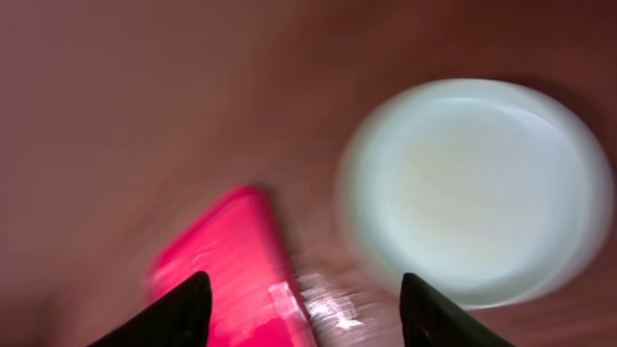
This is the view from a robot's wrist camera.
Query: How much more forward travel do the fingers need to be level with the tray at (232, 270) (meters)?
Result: 0.264 meters.
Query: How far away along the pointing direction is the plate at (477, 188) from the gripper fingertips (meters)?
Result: Around 0.163 meters to go.
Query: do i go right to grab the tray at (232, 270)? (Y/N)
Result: N
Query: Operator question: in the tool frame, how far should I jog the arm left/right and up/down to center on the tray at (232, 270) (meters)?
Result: The alignment correction needed for the tray at (232, 270) in the gripper frame is 0.102 meters left and 0.231 meters down.
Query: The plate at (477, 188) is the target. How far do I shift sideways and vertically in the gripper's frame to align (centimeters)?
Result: Move the gripper 14.5 centimeters right and 5.1 centimeters down.
